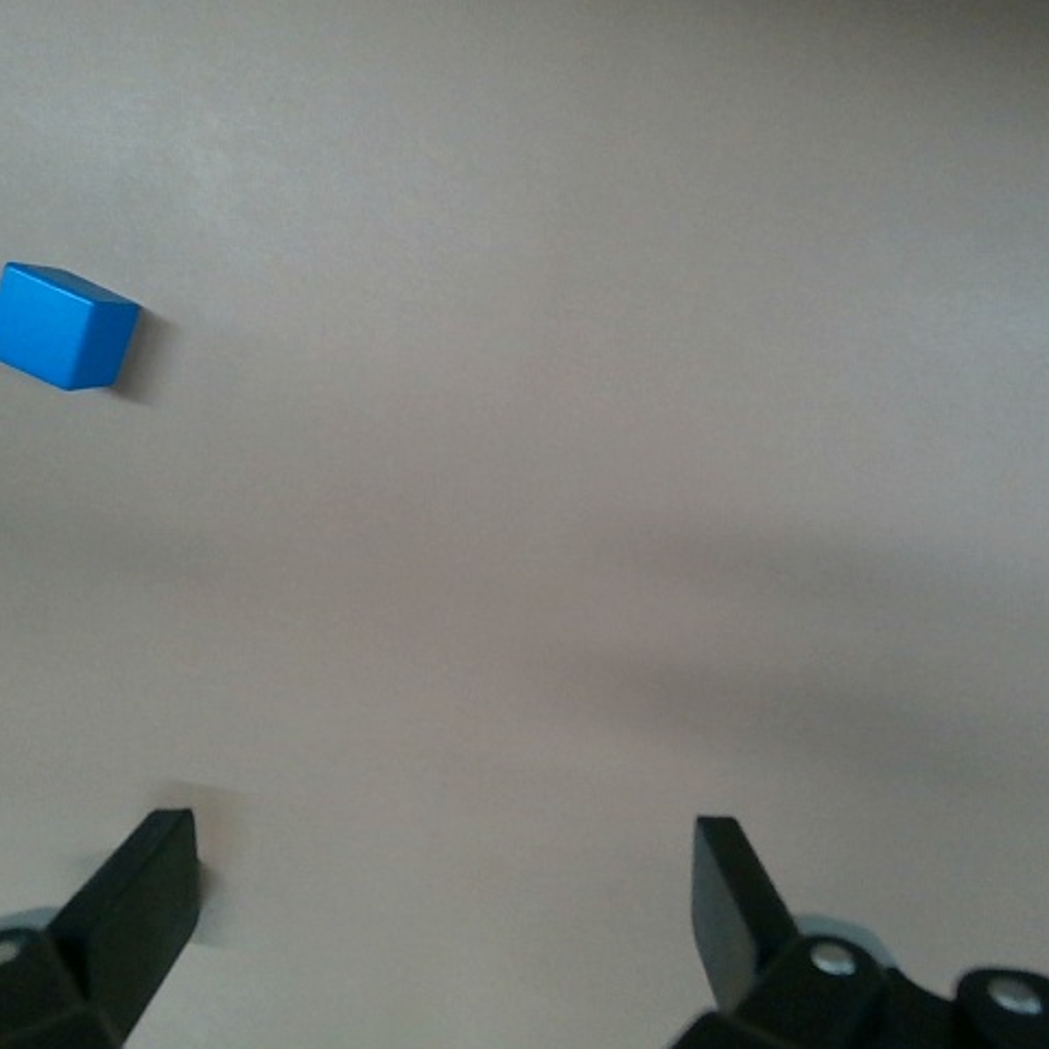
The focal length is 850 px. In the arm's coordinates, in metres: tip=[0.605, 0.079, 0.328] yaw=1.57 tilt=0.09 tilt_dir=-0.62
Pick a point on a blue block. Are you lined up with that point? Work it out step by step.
Blue block: pixel (60, 328)
Spot straight below the gripper: (516, 520)
Error right in the picture: about -0.229 m
Error up in the picture: about 0.111 m
Picture right, in the arm's axes = (cos(yaw), sin(yaw)) = (cos(1.57), sin(1.57)) = (0.001, 1.000)
Picture up, in the arm's axes = (-sin(yaw), cos(yaw)) = (-1.000, 0.001)
Move = error right * picture right + error up * picture up = -0.229 * (0.001, 1.000) + 0.111 * (-1.000, 0.001) = (-0.111, -0.229) m
Target = tip + move = (0.605, 0.079) + (-0.111, -0.229) = (0.494, -0.150) m
Length of the move = sqrt((-0.111)^2 + (-0.229)^2) = 0.254 m
Lined up (within 0.02 m)? 0.254 >= 0.02, so no
